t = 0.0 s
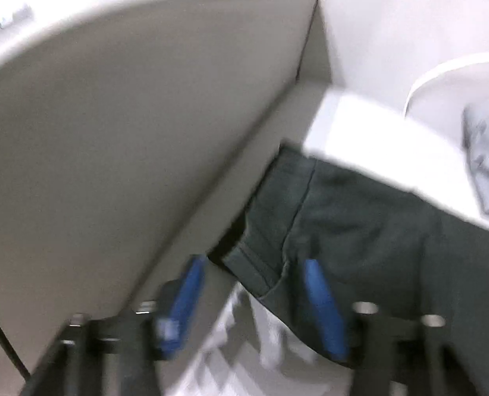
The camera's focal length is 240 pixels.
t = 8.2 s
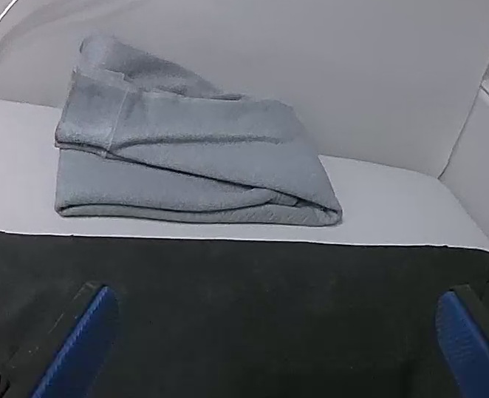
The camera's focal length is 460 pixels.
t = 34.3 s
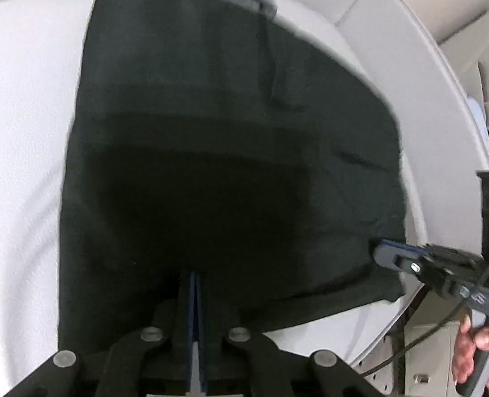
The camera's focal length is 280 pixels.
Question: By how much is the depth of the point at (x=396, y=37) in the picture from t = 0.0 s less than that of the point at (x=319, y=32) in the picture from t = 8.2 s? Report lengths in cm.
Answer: 43.6 cm.

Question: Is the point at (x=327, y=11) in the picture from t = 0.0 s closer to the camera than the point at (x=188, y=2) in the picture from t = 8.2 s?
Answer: Yes.

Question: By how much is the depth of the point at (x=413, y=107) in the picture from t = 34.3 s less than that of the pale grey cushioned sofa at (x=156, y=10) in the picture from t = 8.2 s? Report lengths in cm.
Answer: 14.6 cm.

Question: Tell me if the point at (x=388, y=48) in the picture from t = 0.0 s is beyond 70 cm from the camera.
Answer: No.

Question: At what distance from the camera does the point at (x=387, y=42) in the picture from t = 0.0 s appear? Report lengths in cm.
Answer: Roughly 31.0 cm.

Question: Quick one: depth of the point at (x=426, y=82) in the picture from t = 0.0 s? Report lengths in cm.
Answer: Roughly 31.7 cm.

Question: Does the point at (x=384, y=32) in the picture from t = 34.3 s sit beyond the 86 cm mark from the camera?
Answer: No.

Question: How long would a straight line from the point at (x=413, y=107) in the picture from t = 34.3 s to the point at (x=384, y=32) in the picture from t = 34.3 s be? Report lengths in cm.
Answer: Roughly 19.7 cm.

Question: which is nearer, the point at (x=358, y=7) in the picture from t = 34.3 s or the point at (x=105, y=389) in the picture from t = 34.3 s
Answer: The point at (x=105, y=389) in the picture from t = 34.3 s.

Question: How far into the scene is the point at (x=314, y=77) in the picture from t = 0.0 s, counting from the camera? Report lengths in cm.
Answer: Roughly 42.0 cm.

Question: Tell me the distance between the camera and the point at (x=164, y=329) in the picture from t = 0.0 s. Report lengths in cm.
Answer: Roughly 6.6 cm.

